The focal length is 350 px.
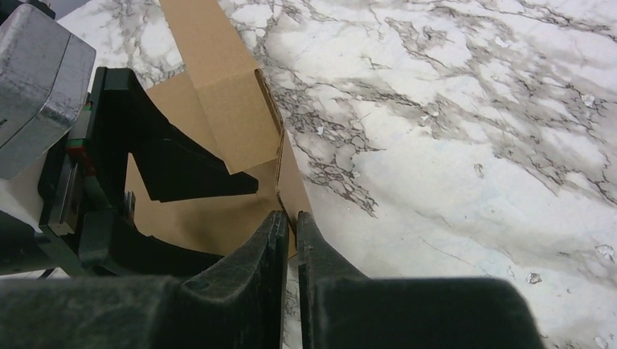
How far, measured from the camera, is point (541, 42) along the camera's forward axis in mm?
300

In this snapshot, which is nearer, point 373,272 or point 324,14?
point 373,272

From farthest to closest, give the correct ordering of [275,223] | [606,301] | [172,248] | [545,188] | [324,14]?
1. [324,14]
2. [545,188]
3. [606,301]
4. [172,248]
5. [275,223]

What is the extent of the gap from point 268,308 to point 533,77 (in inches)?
11.75

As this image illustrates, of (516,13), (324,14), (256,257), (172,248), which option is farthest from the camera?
(324,14)

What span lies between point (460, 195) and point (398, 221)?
0.157ft

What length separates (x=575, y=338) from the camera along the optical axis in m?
0.190

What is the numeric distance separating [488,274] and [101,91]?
0.242 meters

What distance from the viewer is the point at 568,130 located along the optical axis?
0.831ft

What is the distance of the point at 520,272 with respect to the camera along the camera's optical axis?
0.212 metres

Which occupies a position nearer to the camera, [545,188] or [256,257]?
[256,257]

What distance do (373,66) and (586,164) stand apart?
183 millimetres

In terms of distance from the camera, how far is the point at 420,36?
33.4 cm

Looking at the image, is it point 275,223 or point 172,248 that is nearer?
point 275,223

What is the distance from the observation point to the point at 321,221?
25.6cm

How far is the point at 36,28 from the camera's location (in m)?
0.104

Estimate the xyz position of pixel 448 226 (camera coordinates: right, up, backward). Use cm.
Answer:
(9.4, -3.5, -23.5)

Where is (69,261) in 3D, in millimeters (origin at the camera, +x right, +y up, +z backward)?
(-104, -38, -148)

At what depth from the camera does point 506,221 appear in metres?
0.229

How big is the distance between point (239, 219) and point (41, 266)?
0.130 meters

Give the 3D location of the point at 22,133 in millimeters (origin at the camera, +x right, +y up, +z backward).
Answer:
(-88, 13, -104)

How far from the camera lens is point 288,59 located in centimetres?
35.5

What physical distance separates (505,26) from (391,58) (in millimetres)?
106
